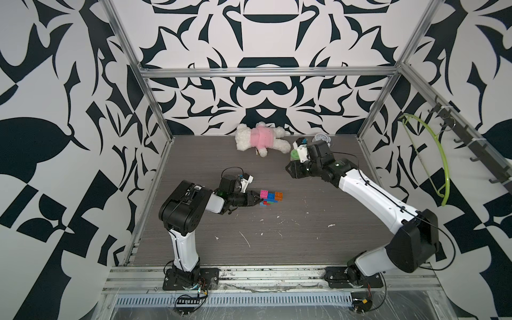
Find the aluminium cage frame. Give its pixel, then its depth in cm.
(412, 291), 73.5 cm
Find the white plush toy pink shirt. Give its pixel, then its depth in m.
(262, 137), 1.098 m
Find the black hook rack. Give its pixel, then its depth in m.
(495, 167), 0.561 m
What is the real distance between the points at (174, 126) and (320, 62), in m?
0.88
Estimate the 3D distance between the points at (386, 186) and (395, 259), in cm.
69.4
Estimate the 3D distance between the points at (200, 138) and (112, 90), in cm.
53.1
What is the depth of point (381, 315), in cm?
68.7
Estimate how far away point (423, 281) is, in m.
0.76
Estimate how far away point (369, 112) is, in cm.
114.0
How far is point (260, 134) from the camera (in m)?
1.10
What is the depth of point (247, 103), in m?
1.10
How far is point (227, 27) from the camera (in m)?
0.82
